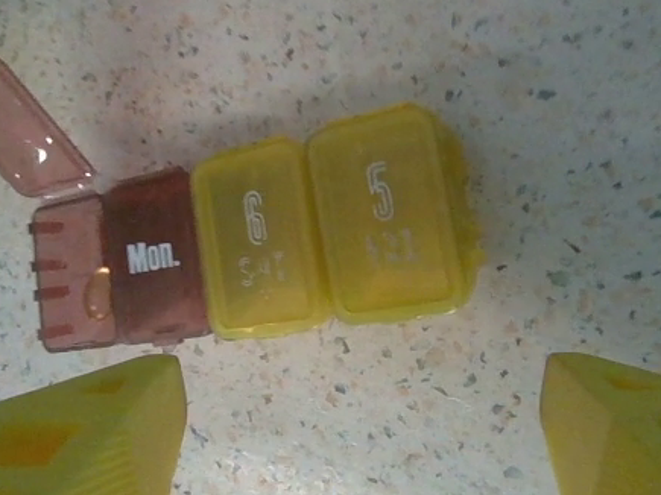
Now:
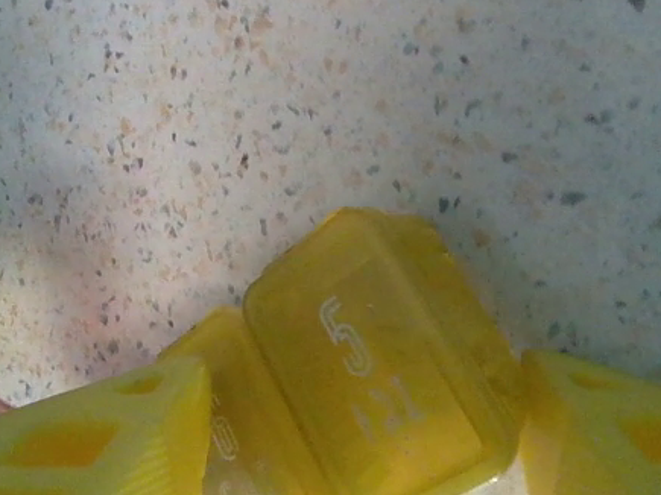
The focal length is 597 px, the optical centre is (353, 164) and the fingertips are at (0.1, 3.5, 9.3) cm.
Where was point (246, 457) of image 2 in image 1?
[270, 246]
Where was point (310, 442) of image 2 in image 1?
[324, 251]
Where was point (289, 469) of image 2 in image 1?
[300, 264]
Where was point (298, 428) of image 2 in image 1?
[318, 239]
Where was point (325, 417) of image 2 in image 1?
[343, 238]
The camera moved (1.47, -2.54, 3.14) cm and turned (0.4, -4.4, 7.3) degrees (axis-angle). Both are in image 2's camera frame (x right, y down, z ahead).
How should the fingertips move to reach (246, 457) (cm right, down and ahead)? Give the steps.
Same point in image 1: (270, 246)
Lens distortion: small
Without the rotation = (270, 246) rotated by (-0.4, 4.4, -7.3) degrees = (327, 257)
Disparity in y = 257 - 457 = -200 px
Pixels from centre = 257 - 164 = 93 px
Depth = (focal length · move down - pixels from centre · move ahead) / disparity = (597 · (-2.54) - 93 · 3.14) / (-200) = (-1516.38 - 292.02) / (-200) = -1808.4 / (-200) = 9.0 cm
Right of the camera = (x - centre x) · depth / focal length = (246 - 353) · 9.0 / 597 = -1.6 cm
Down from the camera = (y - centre y) · depth / focal length = (457 - 164) · 9.0 / 597 = 4.4 cm
Offset = (right, down, depth) - fingertips = (-1.6, 4.4, 9.0) - (0.1, 3.5, 9.3) = (-1.7, 0.9, -0.3) cm
Between the fingers? yes
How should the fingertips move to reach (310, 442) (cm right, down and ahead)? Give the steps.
Same point in image 1: (324, 251)
Lens distortion: small
Without the rotation = (324, 251) rotated by (-0.4, 4.4, -7.3) degrees = (381, 255)
Disparity in y = 255 - 442 = -187 px
Pixels from centre = 255 - 164 = 91 px
Depth = (focal length · move down - pixels from centre · move ahead) / disparity = (597 · (-2.54) - 91 · 3.14) / (-187) = (-1516.38 - 285.74) / (-187) = -1802.12 / (-187) = 9.6 cm
Right of the camera = (x - centre x) · depth / focal length = (310 - 353) · 9.6 / 597 = -0.7 cm
Down from the camera = (y - centre y) · depth / focal length = (442 - 164) · 9.6 / 597 = 4.5 cm
Offset = (right, down, depth) - fingertips = (-0.7, 4.5, 9.6) - (0.1, 3.5, 9.3) = (-0.8, 1.0, 0.3) cm
Between the fingers? maybe
